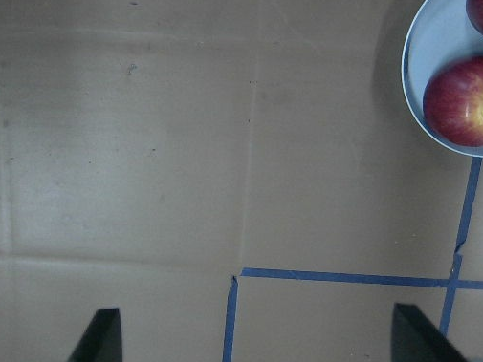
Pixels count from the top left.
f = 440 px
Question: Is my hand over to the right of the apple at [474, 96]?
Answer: no

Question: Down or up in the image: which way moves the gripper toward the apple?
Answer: up

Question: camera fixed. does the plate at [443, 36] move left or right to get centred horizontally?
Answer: left

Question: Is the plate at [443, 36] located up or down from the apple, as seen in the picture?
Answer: up

